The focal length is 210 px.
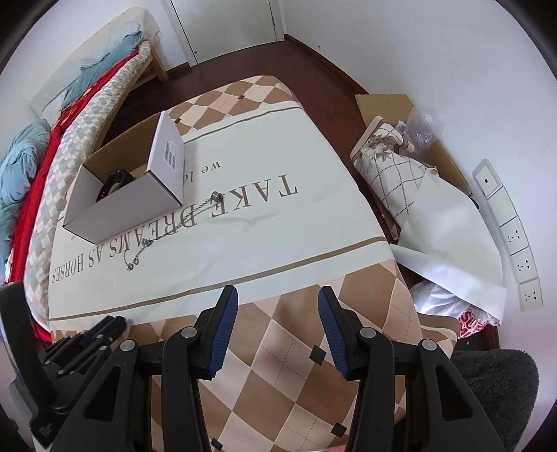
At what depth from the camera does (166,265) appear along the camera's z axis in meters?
0.210

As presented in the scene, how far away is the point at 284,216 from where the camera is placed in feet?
0.696

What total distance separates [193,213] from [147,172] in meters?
0.073

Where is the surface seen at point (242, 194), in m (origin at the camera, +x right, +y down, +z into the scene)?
(-0.037, -0.045, 0.228)

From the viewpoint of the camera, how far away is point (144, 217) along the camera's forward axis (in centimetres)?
22.8

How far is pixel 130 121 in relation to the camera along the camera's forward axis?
1.214m

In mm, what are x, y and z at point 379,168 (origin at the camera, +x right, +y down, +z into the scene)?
(270, -176, 497)

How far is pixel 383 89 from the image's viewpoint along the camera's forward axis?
686 millimetres

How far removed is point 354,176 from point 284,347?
2.263 feet

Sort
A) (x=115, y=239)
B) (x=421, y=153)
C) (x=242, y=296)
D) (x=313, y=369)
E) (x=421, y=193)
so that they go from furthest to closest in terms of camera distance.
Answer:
(x=421, y=153)
(x=421, y=193)
(x=115, y=239)
(x=242, y=296)
(x=313, y=369)

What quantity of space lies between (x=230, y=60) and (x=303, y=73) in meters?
0.766

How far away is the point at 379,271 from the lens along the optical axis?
0.178 metres

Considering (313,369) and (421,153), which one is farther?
(421,153)

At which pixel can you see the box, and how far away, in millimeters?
(140,204), 207 millimeters

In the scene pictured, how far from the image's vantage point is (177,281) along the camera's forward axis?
0.202 m

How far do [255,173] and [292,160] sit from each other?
0.046 metres

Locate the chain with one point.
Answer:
(174, 226)

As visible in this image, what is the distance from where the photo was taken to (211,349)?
6.7 centimetres

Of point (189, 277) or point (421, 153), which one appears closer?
point (189, 277)
